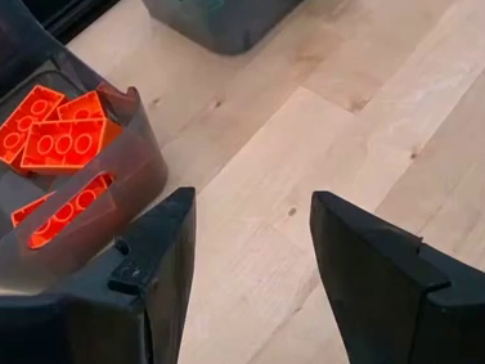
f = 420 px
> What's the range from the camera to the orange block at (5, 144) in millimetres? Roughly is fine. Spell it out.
Two hundred ninety-eight millimetres.
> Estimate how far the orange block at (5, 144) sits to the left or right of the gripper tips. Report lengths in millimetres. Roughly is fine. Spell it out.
Left: one hundred sixty millimetres.
